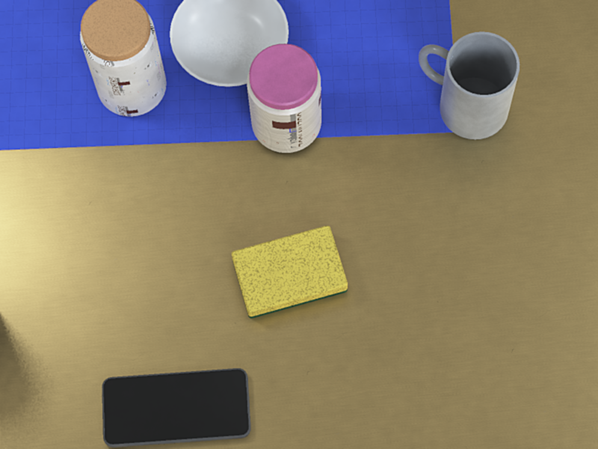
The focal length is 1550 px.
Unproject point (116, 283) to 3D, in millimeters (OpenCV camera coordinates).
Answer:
(-203, 65, 1722)

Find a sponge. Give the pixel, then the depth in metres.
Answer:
(289, 272), 1.696 metres

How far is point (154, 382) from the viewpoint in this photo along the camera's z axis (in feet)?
5.49

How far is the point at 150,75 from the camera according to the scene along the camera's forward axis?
171.8 cm

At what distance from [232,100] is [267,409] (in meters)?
0.37

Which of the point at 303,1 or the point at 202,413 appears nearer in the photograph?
the point at 202,413

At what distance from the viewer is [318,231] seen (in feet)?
5.62

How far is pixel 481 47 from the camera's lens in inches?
67.86

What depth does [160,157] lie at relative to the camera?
1774 millimetres

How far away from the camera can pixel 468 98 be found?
1.68 m

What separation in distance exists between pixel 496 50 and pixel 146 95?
397 mm

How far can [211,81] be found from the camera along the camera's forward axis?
177.9 centimetres

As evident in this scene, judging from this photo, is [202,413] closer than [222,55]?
Yes

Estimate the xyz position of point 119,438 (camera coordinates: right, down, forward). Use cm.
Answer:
(-19.2, 22.9, 165.2)

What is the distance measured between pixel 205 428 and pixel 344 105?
410 mm

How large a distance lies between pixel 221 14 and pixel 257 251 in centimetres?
30.7

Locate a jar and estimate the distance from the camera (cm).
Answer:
[123, 56], 165.2 cm

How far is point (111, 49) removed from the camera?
1.65 metres
